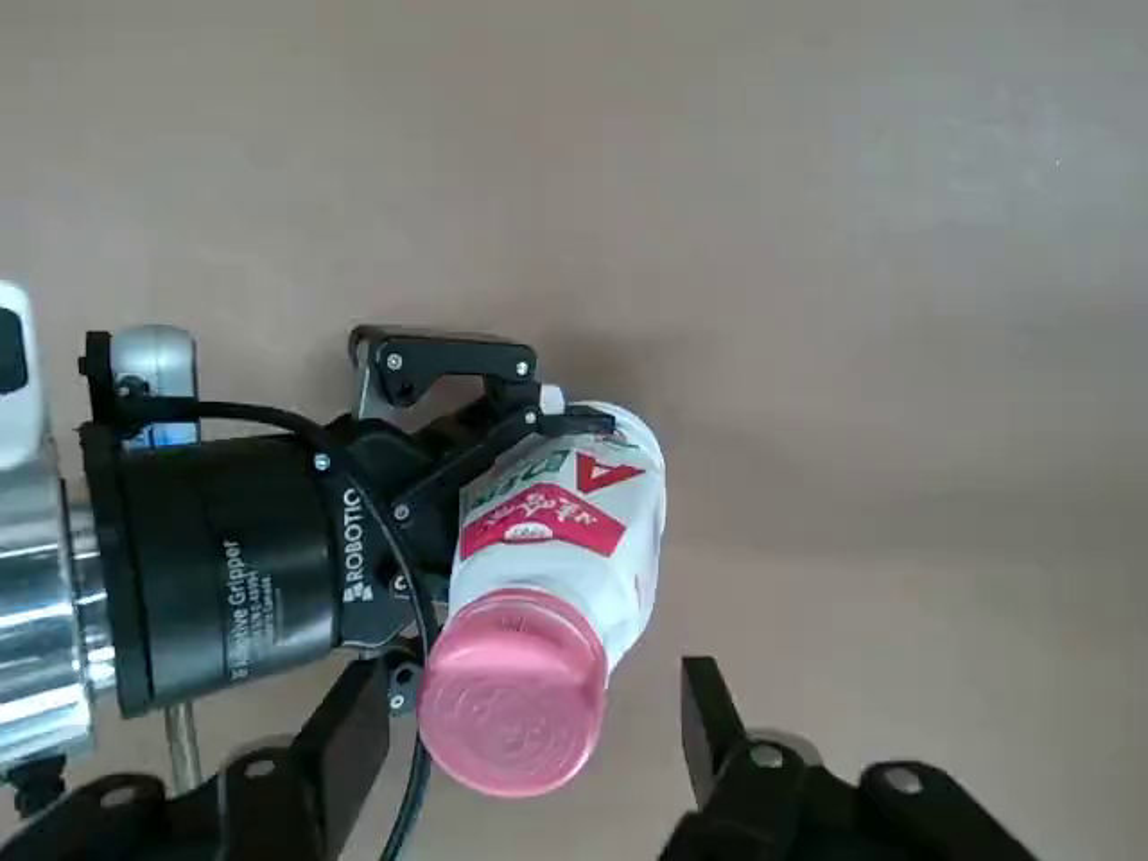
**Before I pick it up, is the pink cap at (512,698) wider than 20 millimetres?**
Yep

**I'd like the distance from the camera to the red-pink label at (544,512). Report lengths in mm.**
Roughly 198 millimetres from the viewpoint.

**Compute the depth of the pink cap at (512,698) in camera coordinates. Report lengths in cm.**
The depth is 15.0 centimetres.

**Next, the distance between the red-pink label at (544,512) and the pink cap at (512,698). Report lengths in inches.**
Somewhere around 2.3 inches.

